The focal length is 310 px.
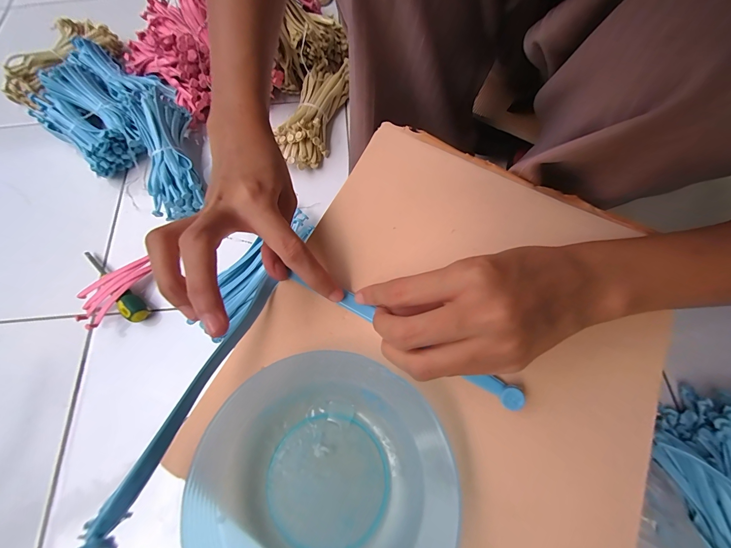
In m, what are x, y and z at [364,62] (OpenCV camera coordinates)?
(-0.001, -0.167, 0.247)

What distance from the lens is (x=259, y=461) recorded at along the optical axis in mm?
173

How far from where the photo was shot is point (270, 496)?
0.168 meters

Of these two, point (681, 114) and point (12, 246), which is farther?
point (12, 246)

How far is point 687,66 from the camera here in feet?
0.427

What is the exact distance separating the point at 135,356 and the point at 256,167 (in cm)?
45.9

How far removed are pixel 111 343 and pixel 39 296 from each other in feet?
1.983

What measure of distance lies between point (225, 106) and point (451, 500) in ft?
0.927

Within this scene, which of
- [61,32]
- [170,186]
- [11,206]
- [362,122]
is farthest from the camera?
[11,206]

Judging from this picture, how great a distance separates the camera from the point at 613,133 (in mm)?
165

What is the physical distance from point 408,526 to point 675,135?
0.232 metres

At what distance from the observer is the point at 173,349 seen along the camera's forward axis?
529 mm

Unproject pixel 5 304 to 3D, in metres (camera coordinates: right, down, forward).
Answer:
(-0.878, 0.074, 0.758)

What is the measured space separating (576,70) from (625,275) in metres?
0.124

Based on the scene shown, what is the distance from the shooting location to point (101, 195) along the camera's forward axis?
2.993ft

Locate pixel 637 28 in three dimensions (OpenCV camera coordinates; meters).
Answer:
(0.126, -0.114, 0.144)

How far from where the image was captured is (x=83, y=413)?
429 millimetres

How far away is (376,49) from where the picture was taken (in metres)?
0.242

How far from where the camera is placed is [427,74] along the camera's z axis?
10.27 inches

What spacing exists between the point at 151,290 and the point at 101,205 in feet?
2.182

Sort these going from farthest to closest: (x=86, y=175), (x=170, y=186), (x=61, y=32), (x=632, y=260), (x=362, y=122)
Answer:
(x=86, y=175)
(x=61, y=32)
(x=170, y=186)
(x=362, y=122)
(x=632, y=260)

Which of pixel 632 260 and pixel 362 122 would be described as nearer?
pixel 632 260

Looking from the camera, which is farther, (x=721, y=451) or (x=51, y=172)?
(x=51, y=172)
